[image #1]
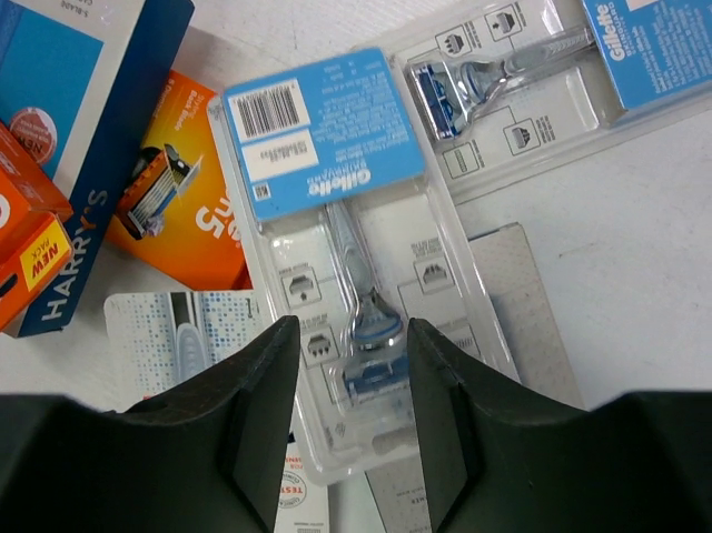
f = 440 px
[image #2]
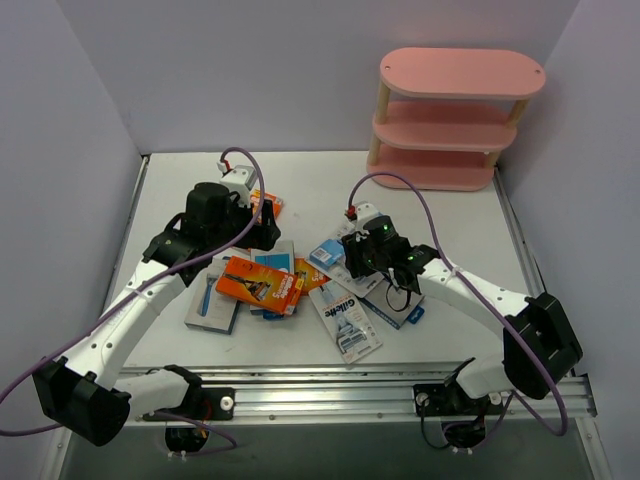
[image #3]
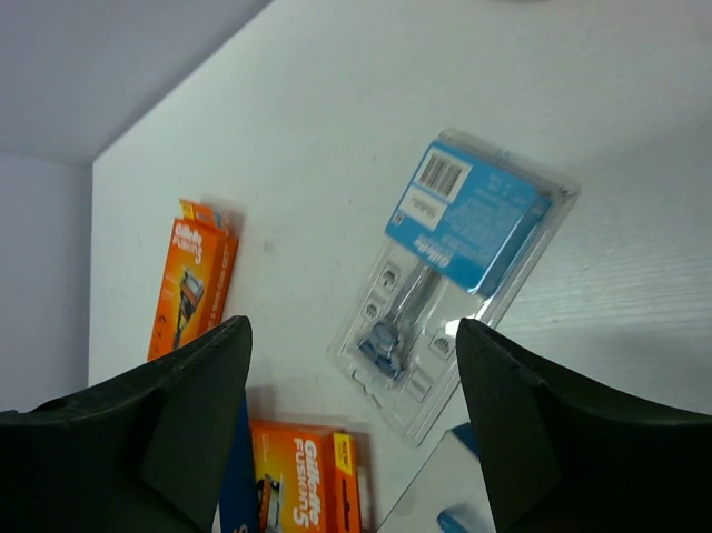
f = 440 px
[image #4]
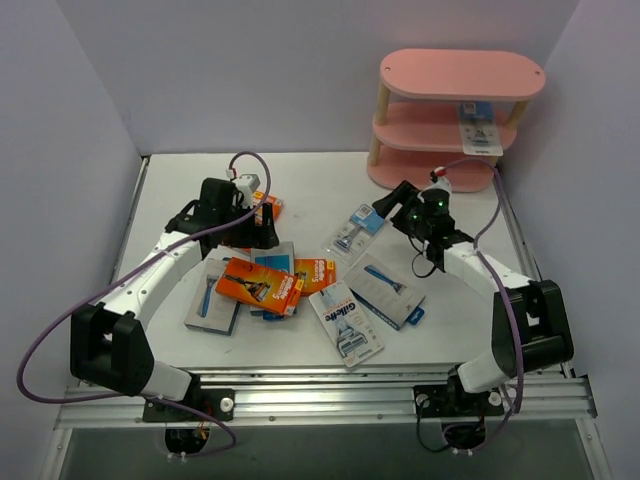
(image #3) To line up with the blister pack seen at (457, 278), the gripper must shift right.
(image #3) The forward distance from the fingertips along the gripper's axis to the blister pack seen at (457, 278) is 7.9cm.
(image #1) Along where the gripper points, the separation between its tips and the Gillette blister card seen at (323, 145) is 8.6cm.
